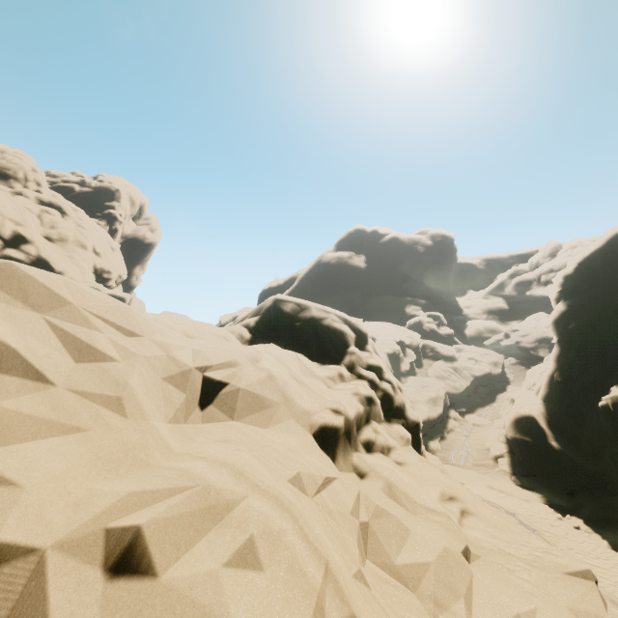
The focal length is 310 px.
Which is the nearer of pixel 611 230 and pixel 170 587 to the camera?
pixel 170 587

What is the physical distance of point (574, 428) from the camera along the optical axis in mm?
24469

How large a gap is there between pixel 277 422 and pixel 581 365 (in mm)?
27770

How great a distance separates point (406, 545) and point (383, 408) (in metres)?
4.08

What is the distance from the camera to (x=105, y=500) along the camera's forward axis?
8.04 feet

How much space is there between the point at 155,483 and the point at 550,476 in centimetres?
3197

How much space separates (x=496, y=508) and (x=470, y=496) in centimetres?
1964

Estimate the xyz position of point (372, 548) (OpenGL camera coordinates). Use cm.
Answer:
(92, -348, -448)

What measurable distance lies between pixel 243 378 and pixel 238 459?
1854 mm

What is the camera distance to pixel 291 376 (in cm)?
634

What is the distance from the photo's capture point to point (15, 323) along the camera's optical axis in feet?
10.6

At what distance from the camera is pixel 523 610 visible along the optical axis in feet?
13.4

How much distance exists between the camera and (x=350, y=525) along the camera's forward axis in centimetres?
406

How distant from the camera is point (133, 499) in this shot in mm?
2514

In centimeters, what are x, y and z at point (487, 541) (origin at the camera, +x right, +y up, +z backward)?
(308, -402, -534)

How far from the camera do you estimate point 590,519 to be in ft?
64.9

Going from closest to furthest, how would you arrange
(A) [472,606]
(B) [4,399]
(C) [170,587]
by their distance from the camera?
(C) [170,587]
(B) [4,399]
(A) [472,606]

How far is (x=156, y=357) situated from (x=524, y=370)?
2451 inches

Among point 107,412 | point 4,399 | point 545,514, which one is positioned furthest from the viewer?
point 545,514

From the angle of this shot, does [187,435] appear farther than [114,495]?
Yes

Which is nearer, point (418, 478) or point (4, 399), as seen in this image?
point (4, 399)

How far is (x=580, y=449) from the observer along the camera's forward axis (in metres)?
23.2

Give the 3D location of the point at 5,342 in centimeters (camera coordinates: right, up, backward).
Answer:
(-293, -32, -298)
